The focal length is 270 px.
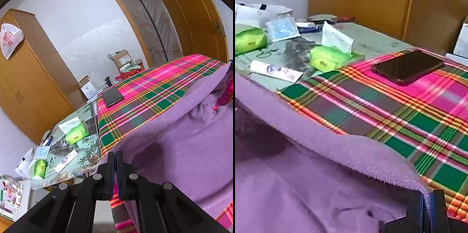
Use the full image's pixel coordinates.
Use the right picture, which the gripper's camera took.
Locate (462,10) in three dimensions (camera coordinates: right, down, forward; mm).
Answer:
(545, -563, 1255)

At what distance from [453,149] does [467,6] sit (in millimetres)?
1198

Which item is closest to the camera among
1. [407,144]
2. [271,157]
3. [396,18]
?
[271,157]

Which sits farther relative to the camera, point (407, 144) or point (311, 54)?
point (311, 54)

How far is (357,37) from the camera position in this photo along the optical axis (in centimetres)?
99.3

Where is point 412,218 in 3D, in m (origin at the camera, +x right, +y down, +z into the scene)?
(0.021, 0.038, 0.095)

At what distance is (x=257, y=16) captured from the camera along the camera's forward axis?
119.0cm

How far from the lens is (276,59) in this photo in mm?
822

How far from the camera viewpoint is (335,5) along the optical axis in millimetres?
1372

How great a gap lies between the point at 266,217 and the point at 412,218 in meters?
0.20

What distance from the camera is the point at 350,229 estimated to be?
23.9cm

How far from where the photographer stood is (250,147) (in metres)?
0.32

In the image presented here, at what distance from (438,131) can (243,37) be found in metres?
0.73

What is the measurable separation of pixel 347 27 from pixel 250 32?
1.359 feet

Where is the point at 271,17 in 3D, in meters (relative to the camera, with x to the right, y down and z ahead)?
(-0.404, -0.459, 1.207)

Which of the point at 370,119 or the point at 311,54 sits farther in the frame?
the point at 311,54

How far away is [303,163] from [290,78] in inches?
17.75

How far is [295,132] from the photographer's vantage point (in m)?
0.20

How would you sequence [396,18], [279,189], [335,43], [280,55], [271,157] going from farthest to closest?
[396,18]
[280,55]
[335,43]
[271,157]
[279,189]

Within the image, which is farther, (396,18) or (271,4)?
(271,4)

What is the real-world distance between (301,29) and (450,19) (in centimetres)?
73.9

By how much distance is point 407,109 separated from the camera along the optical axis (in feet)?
1.37

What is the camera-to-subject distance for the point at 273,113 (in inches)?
8.49
